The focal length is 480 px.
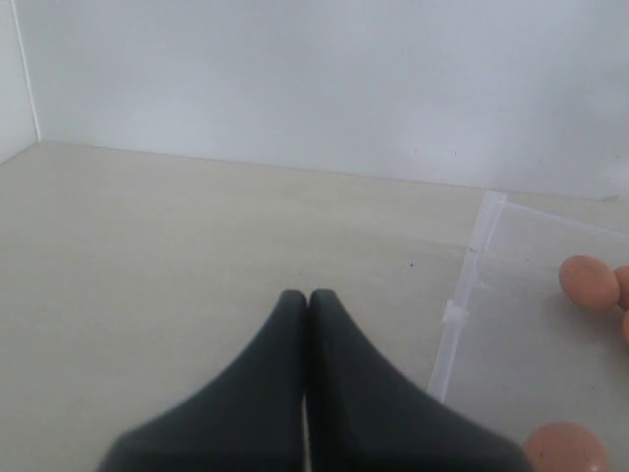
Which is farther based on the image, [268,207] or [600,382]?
[268,207]

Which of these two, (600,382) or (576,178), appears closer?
(600,382)

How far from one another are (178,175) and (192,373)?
26.8cm

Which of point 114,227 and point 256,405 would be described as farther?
point 114,227

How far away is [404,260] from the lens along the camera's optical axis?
40.3cm

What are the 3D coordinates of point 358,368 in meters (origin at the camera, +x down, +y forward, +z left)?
(0.025, 0.078, -0.007)

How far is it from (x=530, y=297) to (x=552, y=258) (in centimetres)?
6.8

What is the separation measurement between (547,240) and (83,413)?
1.293ft

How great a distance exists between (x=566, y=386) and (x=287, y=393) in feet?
0.965

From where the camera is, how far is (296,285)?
0.364 metres

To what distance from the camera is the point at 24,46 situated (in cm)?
49.9

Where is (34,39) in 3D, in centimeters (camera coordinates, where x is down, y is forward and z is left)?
(-17.6, 49.4, 28.1)

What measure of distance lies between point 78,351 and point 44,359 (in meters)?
0.018

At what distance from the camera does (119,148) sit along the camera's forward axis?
1.803 ft

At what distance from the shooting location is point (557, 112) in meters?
0.476

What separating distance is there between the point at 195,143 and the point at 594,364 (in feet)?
1.371

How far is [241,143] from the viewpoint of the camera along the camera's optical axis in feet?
1.729

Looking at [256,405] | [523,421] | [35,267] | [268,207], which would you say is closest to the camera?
[256,405]

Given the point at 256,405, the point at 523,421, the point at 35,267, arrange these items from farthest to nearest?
1. the point at 35,267
2. the point at 523,421
3. the point at 256,405

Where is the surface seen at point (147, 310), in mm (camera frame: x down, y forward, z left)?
(66, 332, 112)

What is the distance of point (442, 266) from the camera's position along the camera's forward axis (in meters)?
0.399

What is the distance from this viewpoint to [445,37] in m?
0.451

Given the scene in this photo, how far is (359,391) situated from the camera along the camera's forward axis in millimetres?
70
